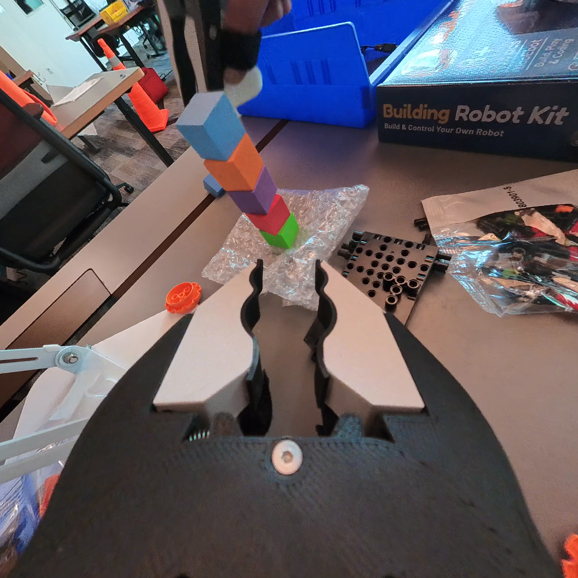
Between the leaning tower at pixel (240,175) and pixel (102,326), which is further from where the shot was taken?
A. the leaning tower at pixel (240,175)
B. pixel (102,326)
B.
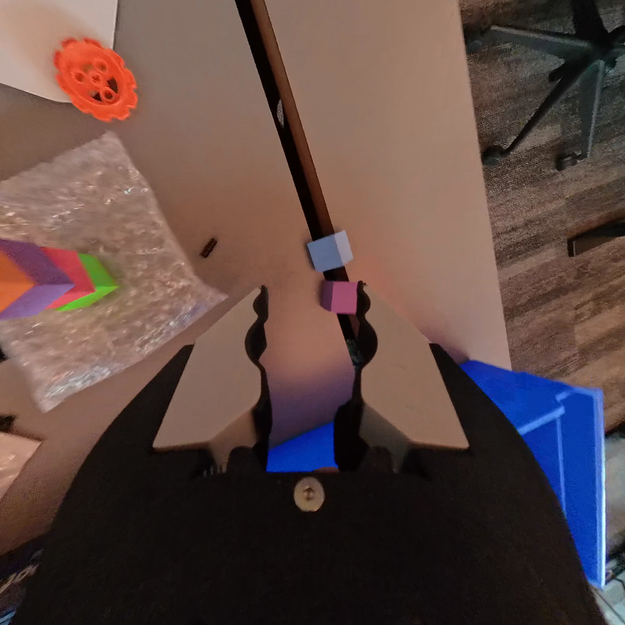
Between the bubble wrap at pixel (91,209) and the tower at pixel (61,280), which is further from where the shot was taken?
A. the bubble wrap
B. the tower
A.
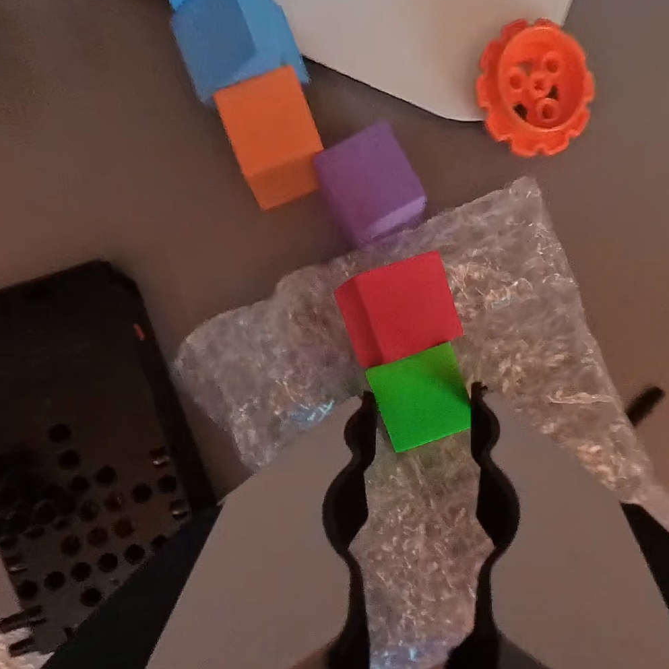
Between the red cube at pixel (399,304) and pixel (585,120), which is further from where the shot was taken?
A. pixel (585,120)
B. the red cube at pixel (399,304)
A.
